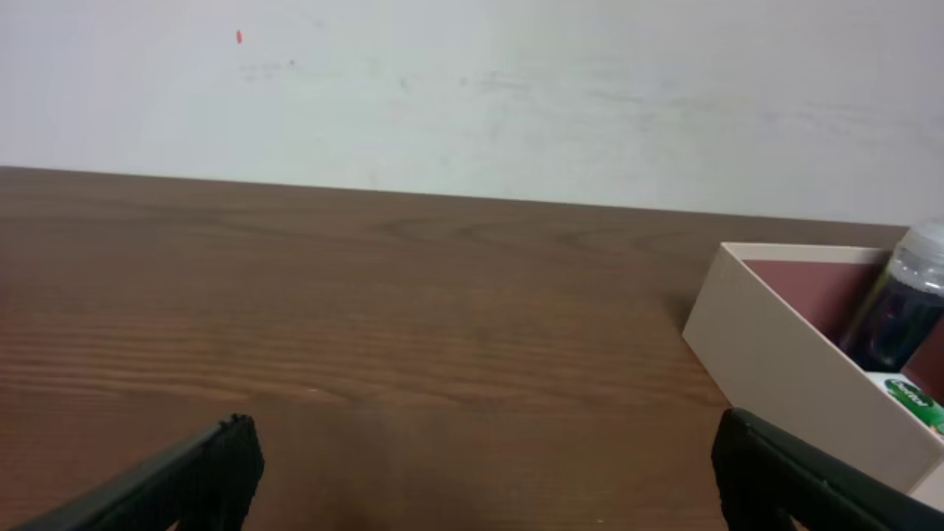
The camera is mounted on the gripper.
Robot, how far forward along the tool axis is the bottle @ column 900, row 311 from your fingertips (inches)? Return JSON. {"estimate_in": 9}
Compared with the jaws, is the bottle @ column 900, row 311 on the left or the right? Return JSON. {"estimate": "right"}
